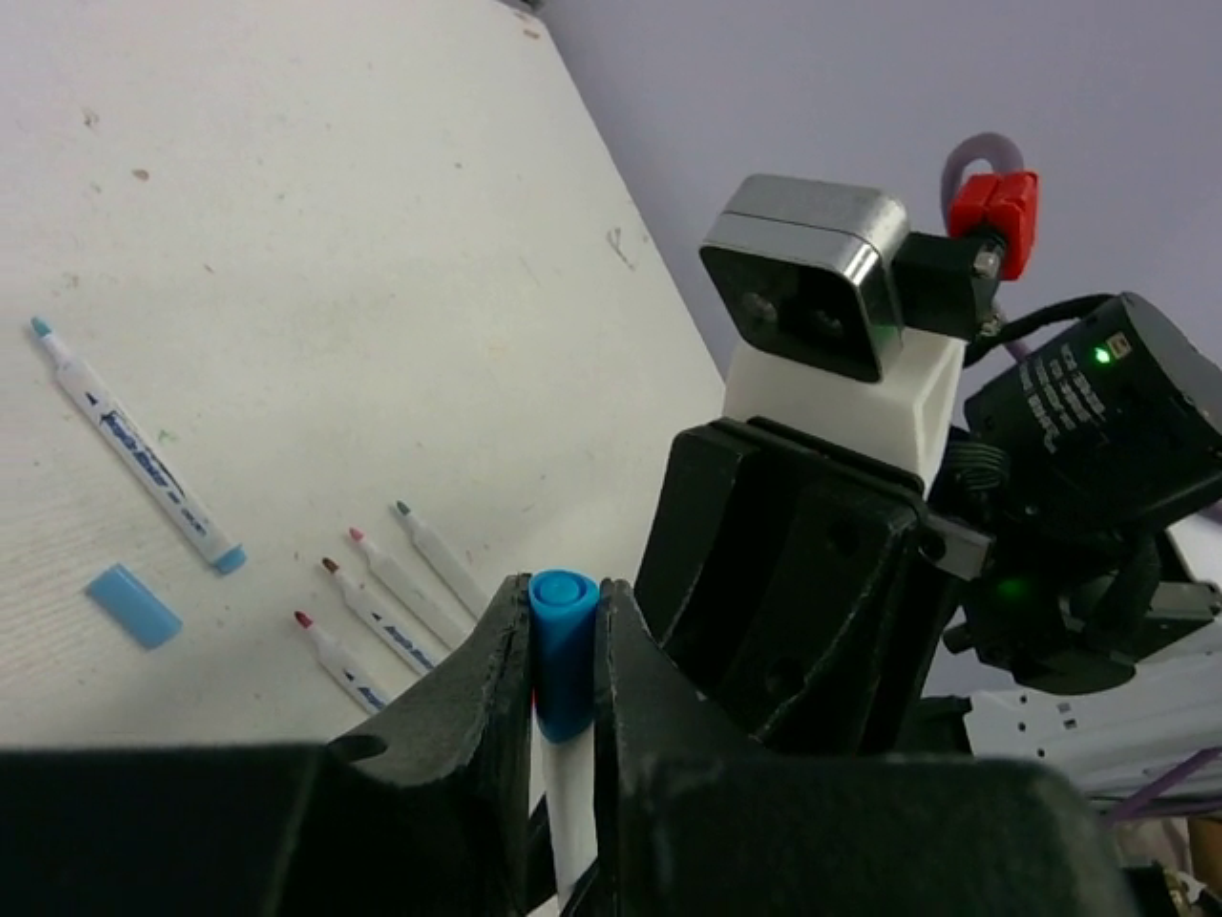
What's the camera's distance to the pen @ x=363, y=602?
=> 326 mm
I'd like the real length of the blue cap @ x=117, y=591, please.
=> 31 mm
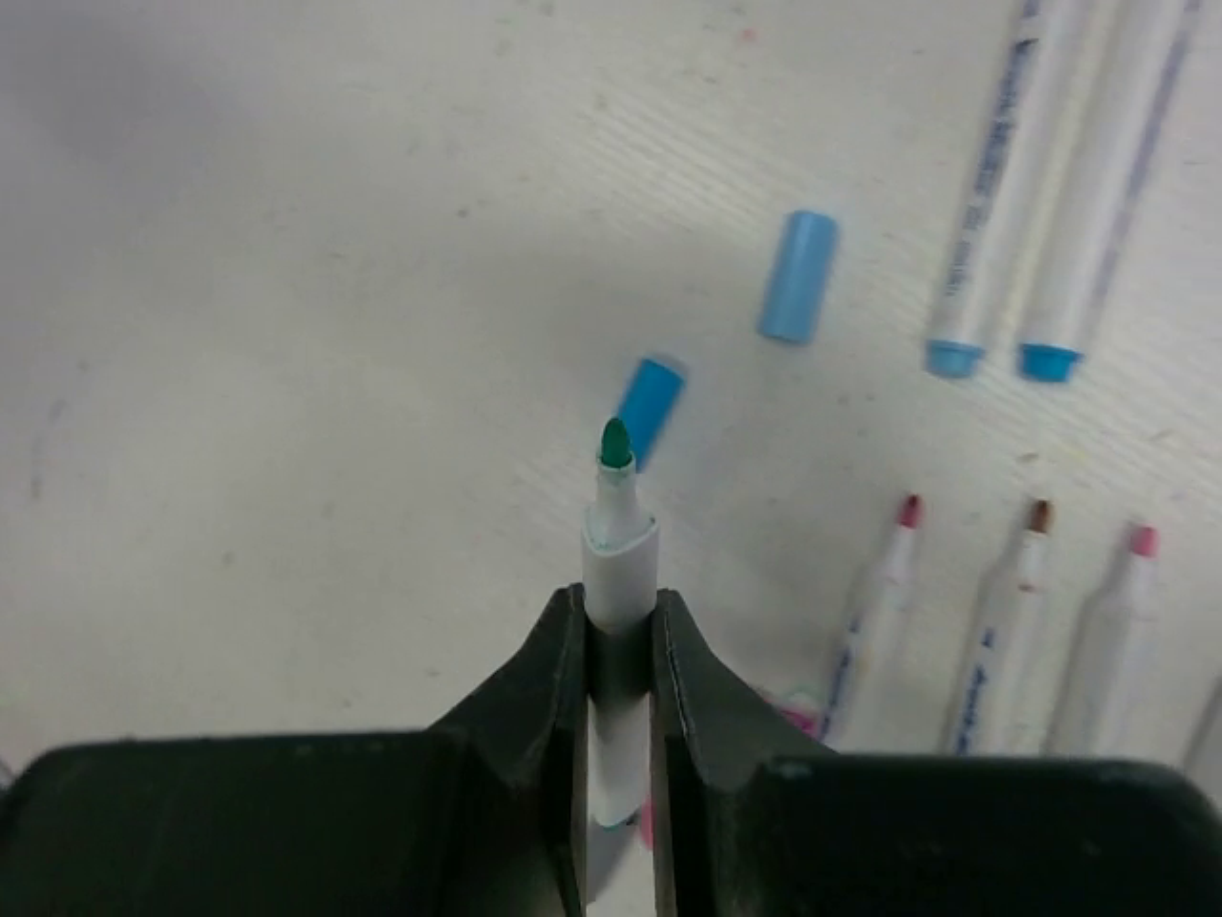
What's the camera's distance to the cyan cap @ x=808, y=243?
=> 178 mm
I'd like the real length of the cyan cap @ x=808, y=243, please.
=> 30 mm
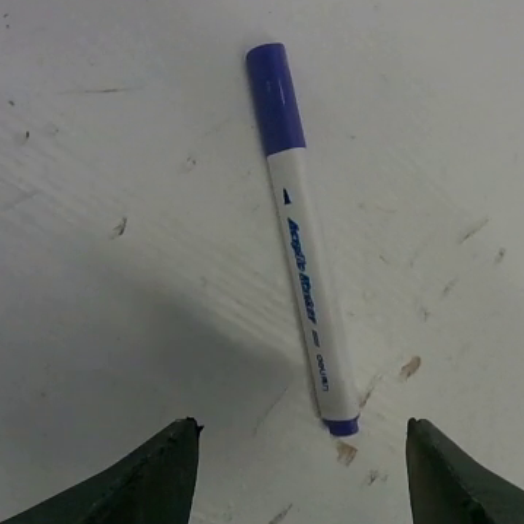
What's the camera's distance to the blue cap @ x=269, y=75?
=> 166 mm
